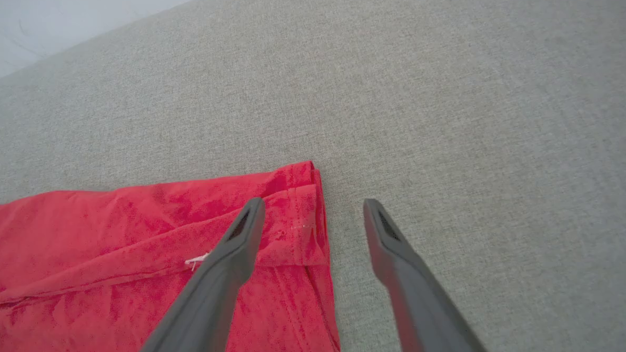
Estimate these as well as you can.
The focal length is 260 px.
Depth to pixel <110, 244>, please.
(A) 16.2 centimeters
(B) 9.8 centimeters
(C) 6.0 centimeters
(A) 16.2 centimeters
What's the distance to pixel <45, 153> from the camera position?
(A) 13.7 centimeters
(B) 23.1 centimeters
(B) 23.1 centimeters
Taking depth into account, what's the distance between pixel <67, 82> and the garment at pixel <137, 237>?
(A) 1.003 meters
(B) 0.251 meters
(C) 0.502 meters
(B) 0.251 meters
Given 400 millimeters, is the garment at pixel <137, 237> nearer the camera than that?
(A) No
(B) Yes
(B) Yes
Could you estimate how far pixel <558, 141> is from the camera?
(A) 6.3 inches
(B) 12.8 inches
(A) 6.3 inches
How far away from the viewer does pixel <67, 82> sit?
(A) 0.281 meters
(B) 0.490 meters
(A) 0.281 meters
